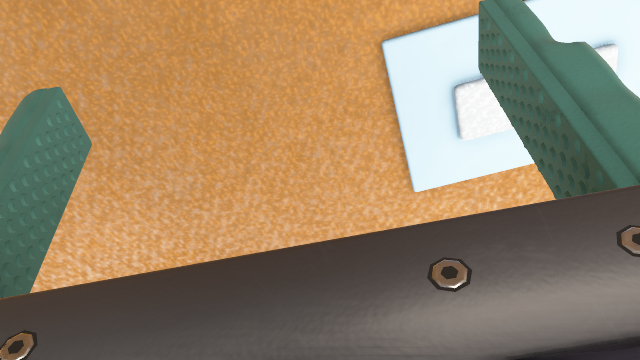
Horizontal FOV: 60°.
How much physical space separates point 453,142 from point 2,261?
0.777ft

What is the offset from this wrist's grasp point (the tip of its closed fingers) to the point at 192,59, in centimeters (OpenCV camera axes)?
(-4.8, -2.9, 11.3)

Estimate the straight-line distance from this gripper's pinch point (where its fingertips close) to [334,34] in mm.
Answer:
119

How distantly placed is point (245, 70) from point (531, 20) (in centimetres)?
16.7

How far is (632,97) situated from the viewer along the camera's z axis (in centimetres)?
9.8

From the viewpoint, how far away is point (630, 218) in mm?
62

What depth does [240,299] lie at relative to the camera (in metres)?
0.063

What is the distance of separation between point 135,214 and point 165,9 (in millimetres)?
130

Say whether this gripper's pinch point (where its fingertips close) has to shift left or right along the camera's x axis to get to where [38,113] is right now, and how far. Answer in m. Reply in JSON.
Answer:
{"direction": "left", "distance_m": 0.057}

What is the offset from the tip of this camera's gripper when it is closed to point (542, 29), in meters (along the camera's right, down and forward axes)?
(0.063, -0.006, -0.026)

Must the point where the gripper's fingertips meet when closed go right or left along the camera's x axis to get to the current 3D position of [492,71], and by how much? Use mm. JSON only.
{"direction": "right", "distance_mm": 56}

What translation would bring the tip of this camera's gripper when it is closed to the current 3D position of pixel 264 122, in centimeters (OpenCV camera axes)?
(-1.6, -0.2, 13.9)

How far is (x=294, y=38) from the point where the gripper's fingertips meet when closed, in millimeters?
116

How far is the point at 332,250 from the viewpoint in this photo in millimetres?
67

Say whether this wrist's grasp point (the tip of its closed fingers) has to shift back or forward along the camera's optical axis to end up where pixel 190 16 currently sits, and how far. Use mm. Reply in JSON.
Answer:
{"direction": "forward", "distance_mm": 100}

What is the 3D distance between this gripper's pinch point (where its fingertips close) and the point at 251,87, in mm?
128

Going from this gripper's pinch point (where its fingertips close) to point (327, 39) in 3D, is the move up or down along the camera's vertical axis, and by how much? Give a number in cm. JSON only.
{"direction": "up", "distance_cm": 3.8}

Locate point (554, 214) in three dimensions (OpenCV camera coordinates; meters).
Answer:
(0.027, 0.004, 0.065)

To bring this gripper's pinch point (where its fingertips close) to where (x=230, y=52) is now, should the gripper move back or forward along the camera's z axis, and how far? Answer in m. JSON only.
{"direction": "forward", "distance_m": 0.112}

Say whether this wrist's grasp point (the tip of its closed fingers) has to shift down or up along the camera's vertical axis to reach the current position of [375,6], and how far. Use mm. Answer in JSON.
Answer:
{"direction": "up", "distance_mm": 51}
